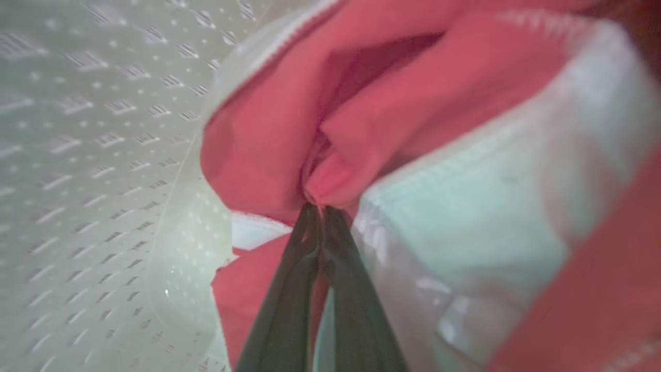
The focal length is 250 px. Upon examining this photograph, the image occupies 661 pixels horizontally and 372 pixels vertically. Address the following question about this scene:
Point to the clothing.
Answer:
(268, 139)

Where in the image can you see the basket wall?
[77,154]

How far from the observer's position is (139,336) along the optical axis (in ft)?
0.454

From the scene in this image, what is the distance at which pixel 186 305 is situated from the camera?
154 mm

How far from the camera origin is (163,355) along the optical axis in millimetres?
150

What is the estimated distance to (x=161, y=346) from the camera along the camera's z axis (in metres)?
0.150

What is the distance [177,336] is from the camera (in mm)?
157
